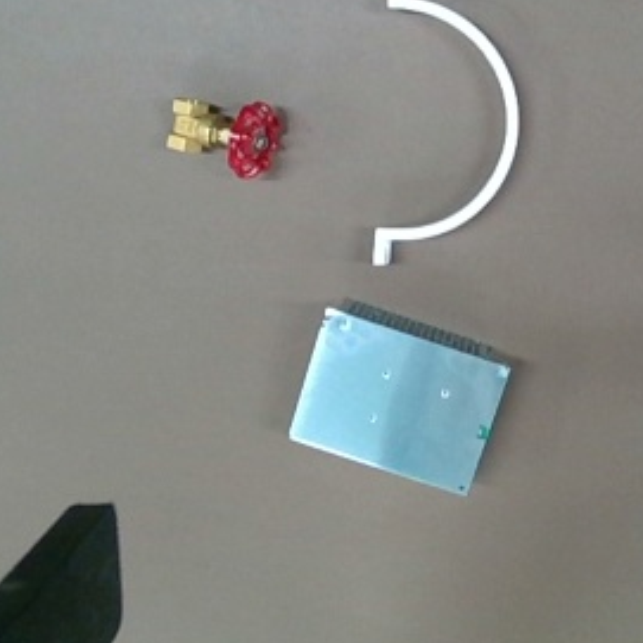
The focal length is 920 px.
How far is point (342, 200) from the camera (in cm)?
64.3
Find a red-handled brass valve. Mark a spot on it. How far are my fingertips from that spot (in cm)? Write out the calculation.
Where the fingertips would meet: pixel (388, 559), depth ~ 16.4 cm
Red-handled brass valve: pixel (252, 141), depth ~ 60.1 cm
Ahead = object depth - fingertip depth = 60.1 - 16.4 = 43.7 cm
Right of the fingertips ~ -11.6 cm
Down from the fingertips ~ -10.8 cm
Total distance = sqrt(ahead**2 + right**2 + down**2) = sqrt(43.7**2 + (-11.6)**2 + (-10.8)**2) = 46.5 cm
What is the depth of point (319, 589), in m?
0.686
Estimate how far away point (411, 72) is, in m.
0.628
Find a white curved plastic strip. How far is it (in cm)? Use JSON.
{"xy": [399, 1], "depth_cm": 60.4}
